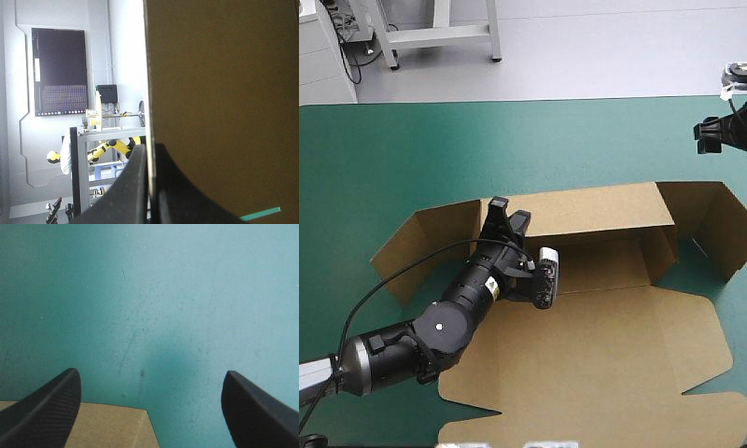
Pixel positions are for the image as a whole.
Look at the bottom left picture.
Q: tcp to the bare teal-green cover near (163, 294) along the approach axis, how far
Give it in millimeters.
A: 208
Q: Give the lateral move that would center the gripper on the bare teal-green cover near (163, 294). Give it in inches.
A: right by 0.7
